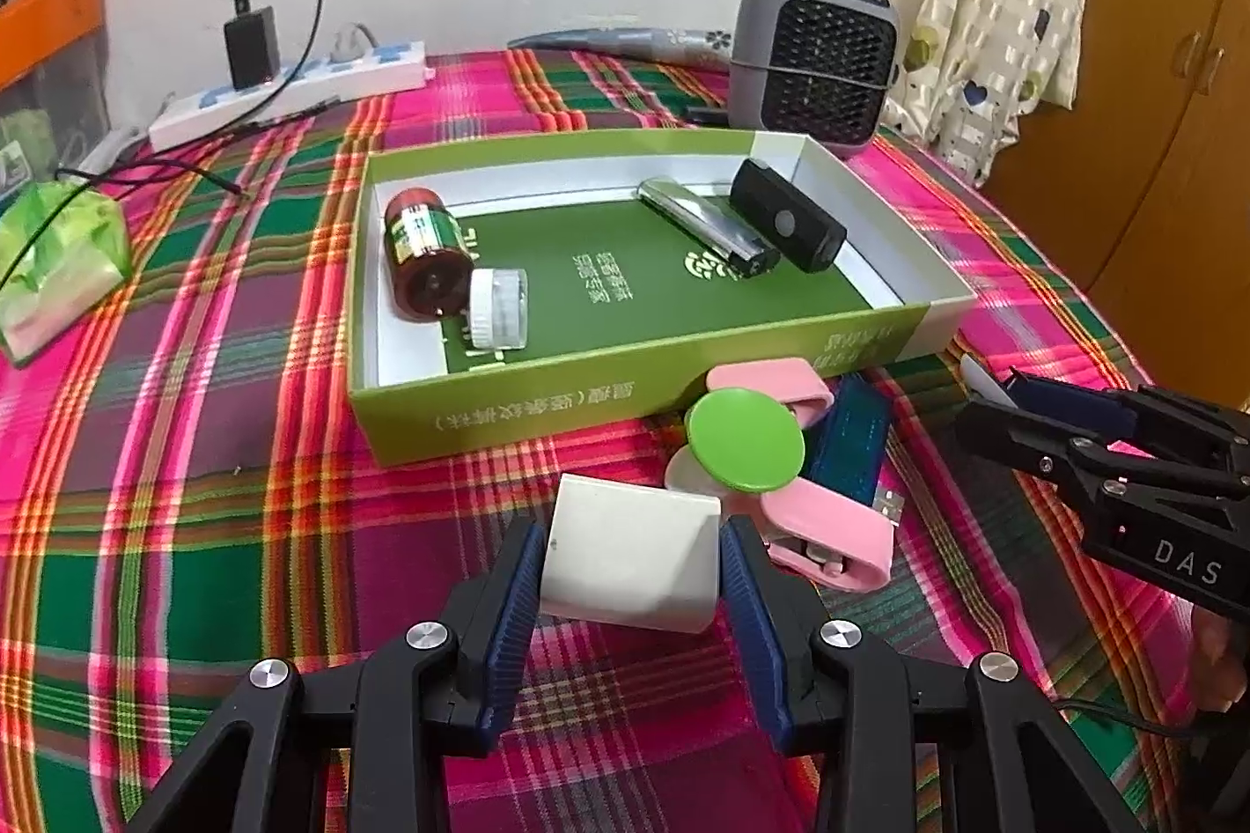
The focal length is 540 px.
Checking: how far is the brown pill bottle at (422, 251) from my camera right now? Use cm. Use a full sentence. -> The brown pill bottle at (422, 251) has a depth from the camera of 17.1 cm.
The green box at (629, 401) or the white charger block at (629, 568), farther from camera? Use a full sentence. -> Looking at the green box at (629, 401) and the white charger block at (629, 568), the one further back is the green box.
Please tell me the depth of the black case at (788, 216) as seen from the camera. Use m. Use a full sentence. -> In camera coordinates, the black case at (788, 216) has a depth of 0.241 m.
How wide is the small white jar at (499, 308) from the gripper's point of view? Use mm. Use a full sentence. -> The small white jar at (499, 308) is approximately 19 mm in width.
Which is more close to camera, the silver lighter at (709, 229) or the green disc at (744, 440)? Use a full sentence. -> Of the green disc at (744, 440) and the silver lighter at (709, 229), the one nearer the lens is the green disc.
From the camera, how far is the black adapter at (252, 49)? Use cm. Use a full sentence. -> Seen from the camera, the black adapter at (252, 49) lies at a depth of 29.3 cm.
